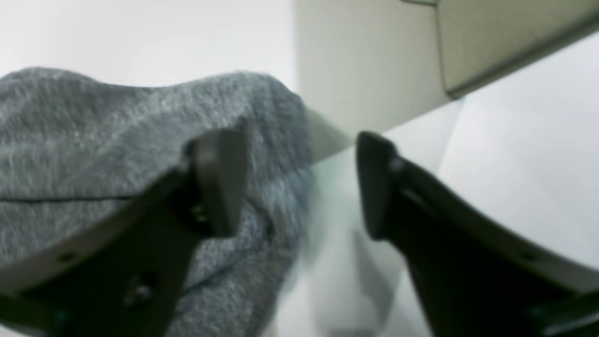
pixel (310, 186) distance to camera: 220 mm
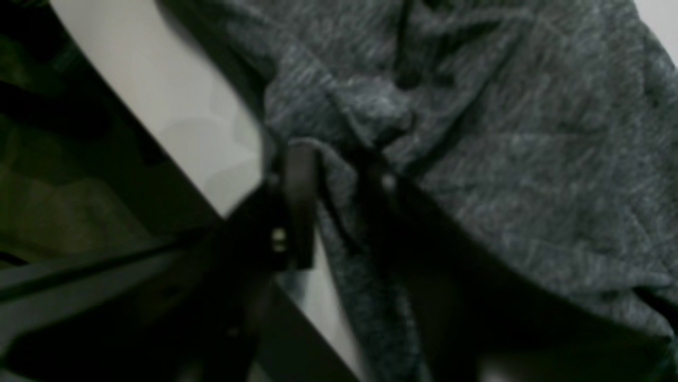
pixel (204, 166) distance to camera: 133 mm
